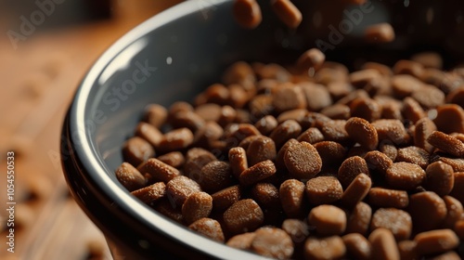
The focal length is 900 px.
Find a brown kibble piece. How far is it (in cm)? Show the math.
Pixel: (436, 241)
Endpoints: (417, 244), (458, 239)
Apparent size = sqrt((458 - 417)^2 + (244 - 239)^2) = 41 px
Physical size: about 1.1 cm
Distance from the camera = focal length * physical size / apparent size = 900 * 1.1 / 41 = 24.1 cm
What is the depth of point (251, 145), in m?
0.293
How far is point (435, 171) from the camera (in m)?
0.268
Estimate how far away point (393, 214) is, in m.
0.259
